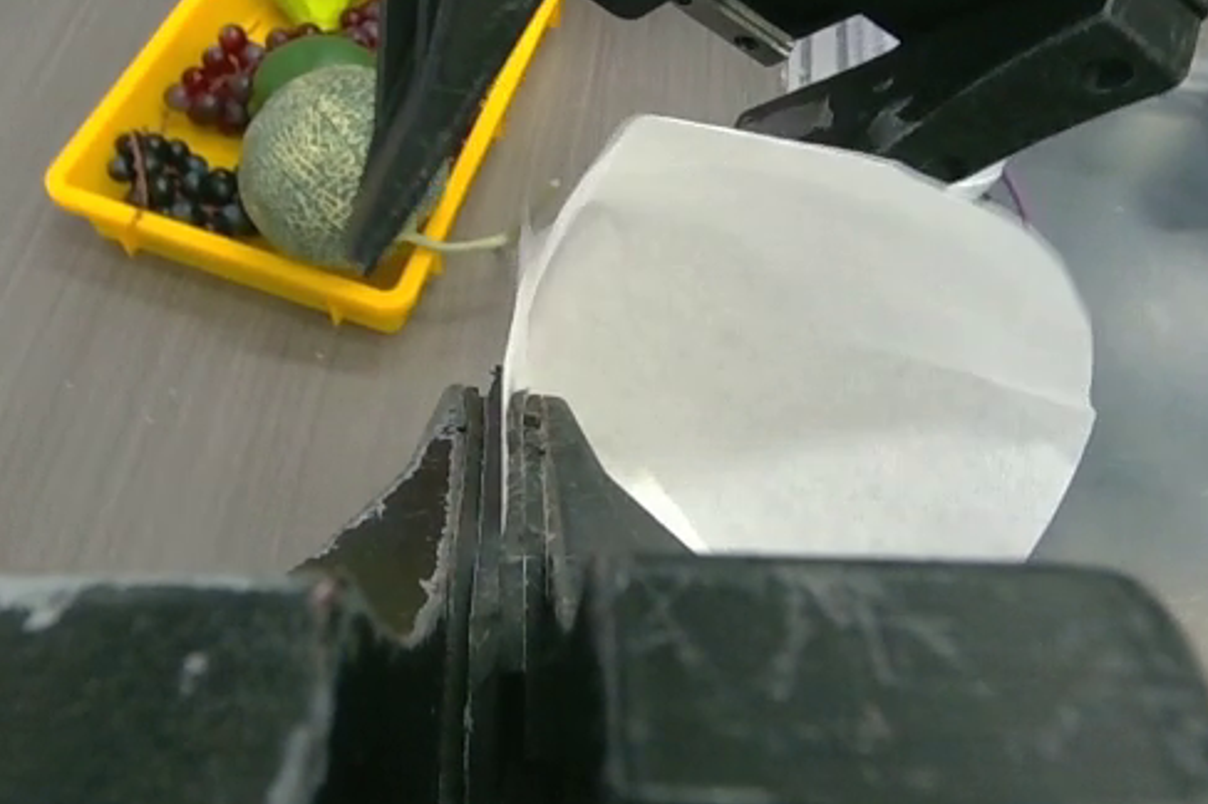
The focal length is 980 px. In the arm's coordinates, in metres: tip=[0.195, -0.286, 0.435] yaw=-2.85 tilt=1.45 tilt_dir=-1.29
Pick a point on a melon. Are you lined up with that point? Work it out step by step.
Melon: at (308, 142)
Spot straight below the gripper: (484, 768)
Offset right in the image ≈ -0.099 m
Offset up in the image ≈ 0.288 m
Image right, in the arm's axes = (cos(yaw), sin(yaw)) = (cos(-2.85), sin(-2.85)) = (-0.958, -0.287)
Image up, in the arm's axes = (-sin(yaw), cos(yaw)) = (0.287, -0.958)
Move = offset right · image right + offset up · image up = -0.099 · (-0.958, -0.287) + 0.288 · (0.287, -0.958) = (0.177, -0.247) m
Goal = tip + move = (0.195, -0.286) + (0.177, -0.247) = (0.372, -0.533) m
Length of the move = √(0.177² + (-0.247)²) = 0.304 m
Lined up (within 0.02 m)? 0.304 ≥ 0.02, so no
